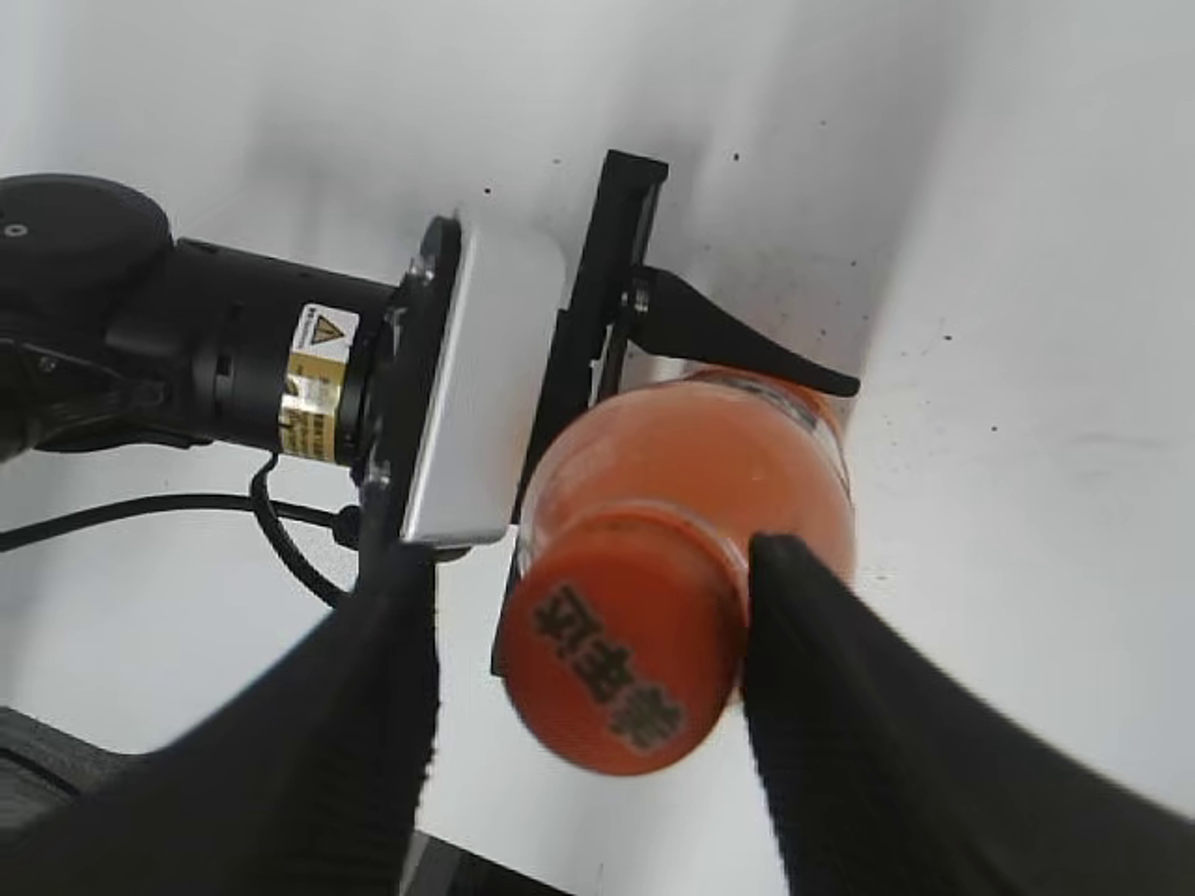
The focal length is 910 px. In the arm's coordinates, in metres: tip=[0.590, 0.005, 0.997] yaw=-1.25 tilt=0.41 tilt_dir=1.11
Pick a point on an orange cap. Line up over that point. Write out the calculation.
Orange cap: at (624, 624)
Spot straight below the gripper: (592, 607)
Error right in the picture ≈ 0.008 m
Error up in the picture ≈ 0.004 m
Picture right, in the arm's axes = (cos(yaw), sin(yaw)) = (cos(-1.25), sin(-1.25)) = (0.315, -0.949)
Picture up, in the arm's axes = (-sin(yaw), cos(yaw)) = (0.949, 0.315)
Move = error right × picture right + error up × picture up = 0.008 × (0.315, -0.949) + 0.004 × (0.949, 0.315) = (0.006, -0.006) m
New position = tip + move = (0.590, 0.005) + (0.006, -0.006) = (0.596, -0.001) m
Length of the move = √(0.006² + (-0.006)²) = 0.008 m
Lined up before moving (within 0.02 m)? 0.008 < 0.02, so yes
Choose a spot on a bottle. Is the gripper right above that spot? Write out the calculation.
Bottle: at (648, 499)
Spot straight below the gripper: (592, 607)
Error right in the picture ≈ 0.006 m
Error up in the picture ≈ 0.014 m
Picture right, in the arm's axes = (cos(yaw), sin(yaw)) = (cos(-1.25), sin(-1.25)) = (0.315, -0.949)
Picture up, in the arm's axes = (-sin(yaw), cos(yaw)) = (0.949, 0.315)
Move = error right × picture right + error up × picture up = 0.006 × (0.315, -0.949) + 0.014 × (0.949, 0.315) = (0.015, -0.001) m
New position = tip + move = (0.590, 0.005) + (0.015, -0.001) = (0.605, 0.004) m
Length of the move = √(0.015² + (-0.001)²) = 0.015 m
Lined up (within 0.02 m)? 0.015 < 0.02, so yes
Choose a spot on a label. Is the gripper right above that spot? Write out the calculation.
Label: at (322, 346)
Spot straight below the gripper: (592, 607)
Error right in the picture ≈ -0.104 m
Error up in the picture ≈ 0.026 m
Picture right, in the arm's axes = (cos(yaw), sin(yaw)) = (cos(-1.25), sin(-1.25)) = (0.315, -0.949)
Picture up, in the arm's axes = (-sin(yaw), cos(yaw)) = (0.949, 0.315)
Move = error right × picture right + error up × picture up = -0.104 × (0.315, -0.949) + 0.026 × (0.949, 0.315) = (-0.008, 0.107) m
New position = tip + move = (0.590, 0.005) + (-0.008, 0.107) = (0.582, 0.112) m
Length of the move = √((-0.008)² + 0.107²) = 0.107 m
Lined up (within 0.02 m)? 0.107 ≥ 0.02, so no
